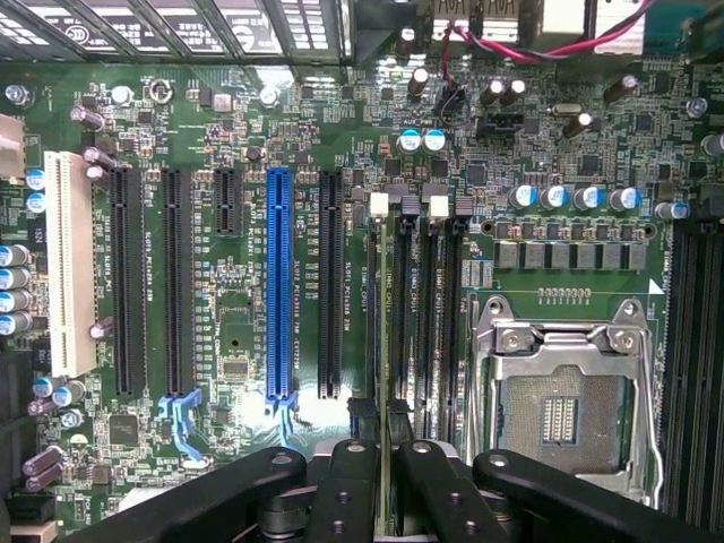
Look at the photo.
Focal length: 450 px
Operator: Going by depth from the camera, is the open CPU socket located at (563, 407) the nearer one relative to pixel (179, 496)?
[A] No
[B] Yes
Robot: A
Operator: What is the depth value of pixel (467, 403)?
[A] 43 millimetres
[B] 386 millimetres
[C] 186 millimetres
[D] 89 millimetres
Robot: C
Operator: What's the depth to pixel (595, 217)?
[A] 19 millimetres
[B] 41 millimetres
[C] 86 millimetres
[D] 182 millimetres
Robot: D
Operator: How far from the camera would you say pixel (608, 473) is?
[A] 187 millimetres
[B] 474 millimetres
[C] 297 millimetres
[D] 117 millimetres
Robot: A
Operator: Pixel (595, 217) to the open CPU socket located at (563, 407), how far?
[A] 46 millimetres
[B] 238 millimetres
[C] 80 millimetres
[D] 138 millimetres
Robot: C
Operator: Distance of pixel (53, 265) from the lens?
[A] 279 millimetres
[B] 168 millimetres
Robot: B
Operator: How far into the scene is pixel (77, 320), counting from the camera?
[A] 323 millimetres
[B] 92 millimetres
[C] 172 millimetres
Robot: C
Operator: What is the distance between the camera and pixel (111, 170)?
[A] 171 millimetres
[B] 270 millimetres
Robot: A
